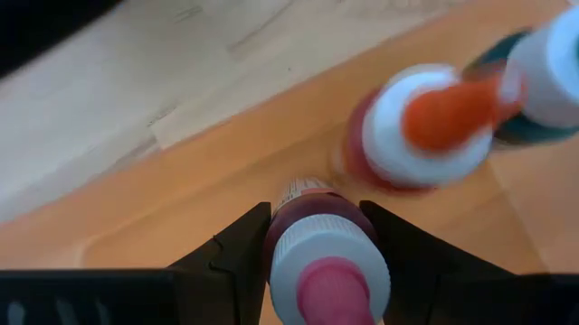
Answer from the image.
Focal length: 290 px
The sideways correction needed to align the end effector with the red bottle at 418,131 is 2.2 cm to the right.
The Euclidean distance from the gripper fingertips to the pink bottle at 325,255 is 4.8 cm.
